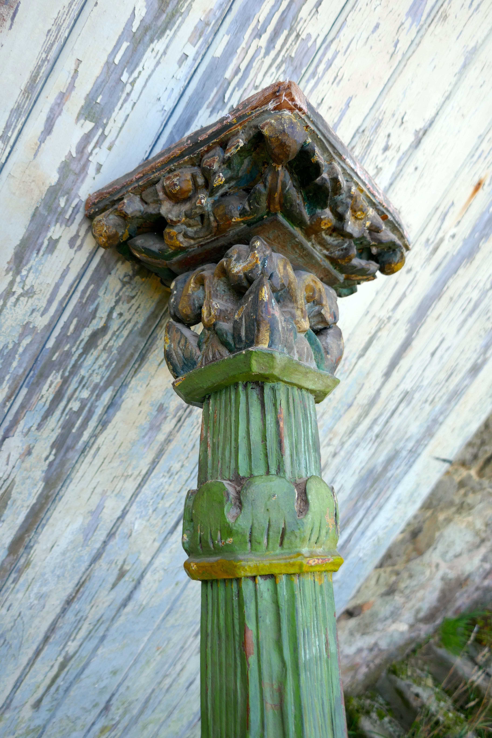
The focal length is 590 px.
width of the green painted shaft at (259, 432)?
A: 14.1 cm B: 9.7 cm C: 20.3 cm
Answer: B
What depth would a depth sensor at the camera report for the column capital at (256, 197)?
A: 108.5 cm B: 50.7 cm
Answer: B
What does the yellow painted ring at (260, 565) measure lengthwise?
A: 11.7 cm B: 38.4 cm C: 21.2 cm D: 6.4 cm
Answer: A
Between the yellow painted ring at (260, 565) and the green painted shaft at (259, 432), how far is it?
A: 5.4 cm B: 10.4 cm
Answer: B
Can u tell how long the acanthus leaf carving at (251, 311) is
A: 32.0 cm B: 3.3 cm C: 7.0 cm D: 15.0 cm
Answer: D
